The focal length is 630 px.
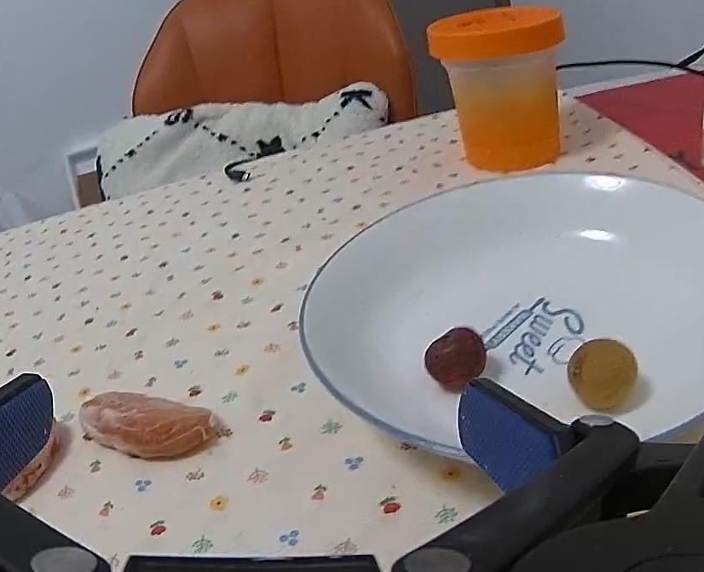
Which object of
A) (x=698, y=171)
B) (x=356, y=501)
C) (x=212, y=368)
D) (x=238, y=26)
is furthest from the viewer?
(x=238, y=26)

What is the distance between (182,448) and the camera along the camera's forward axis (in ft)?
0.847

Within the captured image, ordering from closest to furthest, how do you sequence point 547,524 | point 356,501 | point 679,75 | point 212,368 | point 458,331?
point 547,524, point 356,501, point 458,331, point 212,368, point 679,75

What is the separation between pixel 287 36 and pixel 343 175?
1.826 feet

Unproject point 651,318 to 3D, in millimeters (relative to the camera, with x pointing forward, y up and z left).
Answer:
(264, -17, -135)

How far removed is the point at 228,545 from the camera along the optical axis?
21.6cm

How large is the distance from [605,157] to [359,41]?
0.564m

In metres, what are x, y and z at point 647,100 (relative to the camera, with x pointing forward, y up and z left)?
(0.519, 0.160, -0.274)

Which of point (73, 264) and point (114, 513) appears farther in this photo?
point (73, 264)

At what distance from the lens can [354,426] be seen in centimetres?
26.1

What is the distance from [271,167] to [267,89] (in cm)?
48.7

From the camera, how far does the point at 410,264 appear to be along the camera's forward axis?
0.324 m

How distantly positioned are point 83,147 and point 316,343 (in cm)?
167.7

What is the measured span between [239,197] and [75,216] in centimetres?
18.0

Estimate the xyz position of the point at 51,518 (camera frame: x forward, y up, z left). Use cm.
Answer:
(23.5, -10.2, 12.3)

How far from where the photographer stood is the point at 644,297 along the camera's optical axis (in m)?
0.275

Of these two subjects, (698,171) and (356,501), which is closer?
(356,501)

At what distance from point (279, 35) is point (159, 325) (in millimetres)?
741

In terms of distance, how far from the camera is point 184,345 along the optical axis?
1.107ft

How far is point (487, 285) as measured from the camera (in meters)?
0.318

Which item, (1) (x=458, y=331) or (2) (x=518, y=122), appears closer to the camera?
(1) (x=458, y=331)

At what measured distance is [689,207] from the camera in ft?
0.917

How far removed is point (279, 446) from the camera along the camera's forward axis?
0.258 metres
